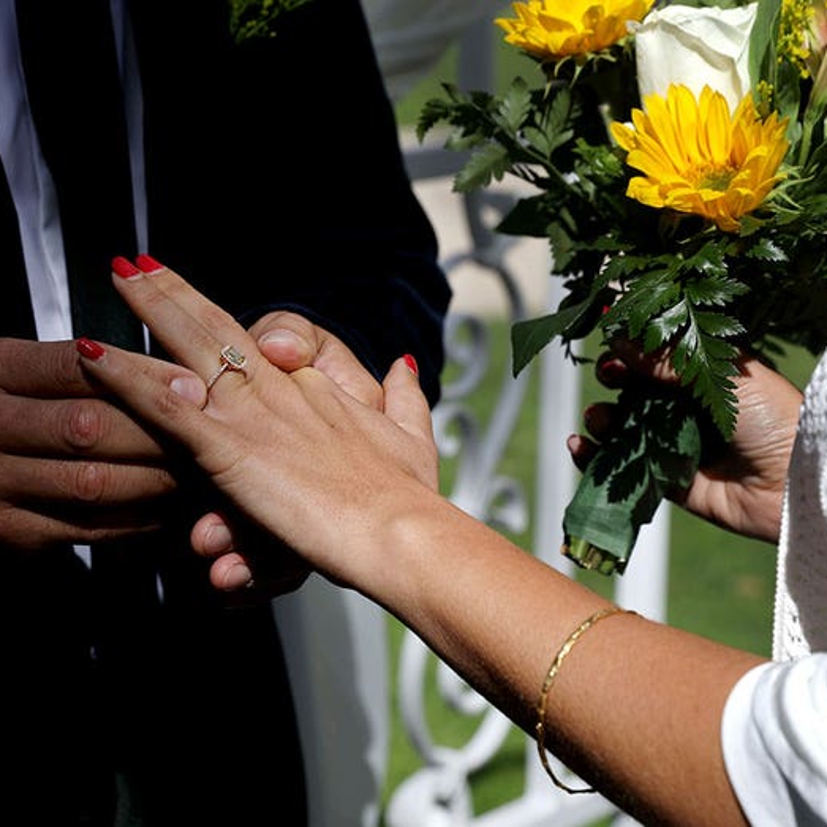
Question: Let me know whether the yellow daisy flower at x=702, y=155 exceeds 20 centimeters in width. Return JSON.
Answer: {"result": false}

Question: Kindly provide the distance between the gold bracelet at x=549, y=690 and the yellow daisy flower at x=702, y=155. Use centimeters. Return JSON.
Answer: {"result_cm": 24.9}

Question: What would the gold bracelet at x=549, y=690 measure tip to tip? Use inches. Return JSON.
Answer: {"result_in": 2.7}

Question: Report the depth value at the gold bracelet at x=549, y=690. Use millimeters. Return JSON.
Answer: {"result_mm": 790}

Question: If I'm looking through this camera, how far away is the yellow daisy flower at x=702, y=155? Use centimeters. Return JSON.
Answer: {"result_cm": 86.3}

